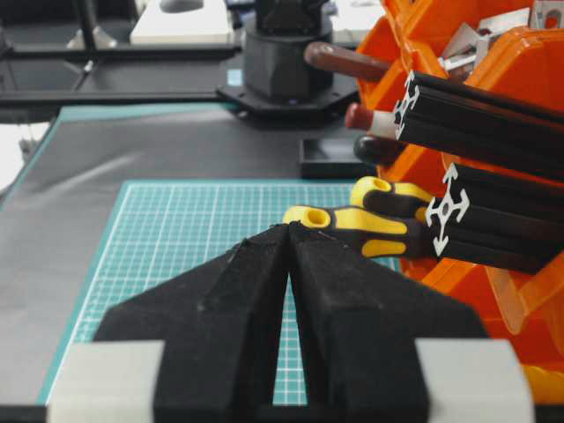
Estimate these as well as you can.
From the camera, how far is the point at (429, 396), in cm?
~6.8 centimeters

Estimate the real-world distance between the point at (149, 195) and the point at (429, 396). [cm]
~51.3 centimeters

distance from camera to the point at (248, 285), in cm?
~9.9 centimeters

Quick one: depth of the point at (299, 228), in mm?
~145 millimeters

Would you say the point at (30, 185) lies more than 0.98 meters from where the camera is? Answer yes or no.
No

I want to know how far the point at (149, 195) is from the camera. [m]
~0.559 meters

